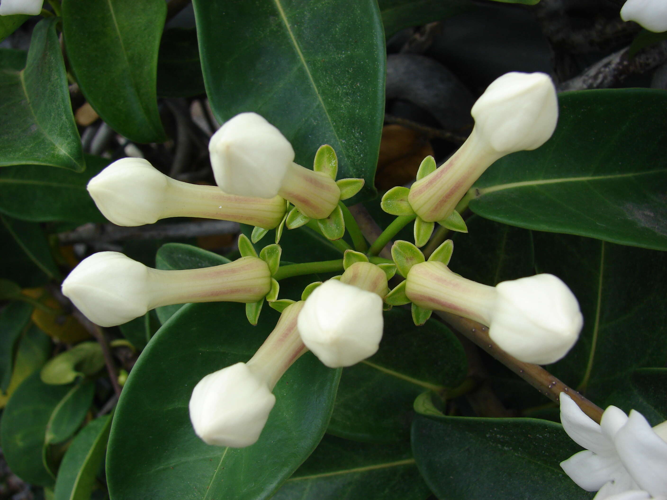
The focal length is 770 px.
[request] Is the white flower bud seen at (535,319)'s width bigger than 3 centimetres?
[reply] No
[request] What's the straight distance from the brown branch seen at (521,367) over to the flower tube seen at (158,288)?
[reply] About 9.1 centimetres
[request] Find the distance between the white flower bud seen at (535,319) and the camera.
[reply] About 14.8 centimetres
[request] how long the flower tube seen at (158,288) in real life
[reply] About 4.6 centimetres
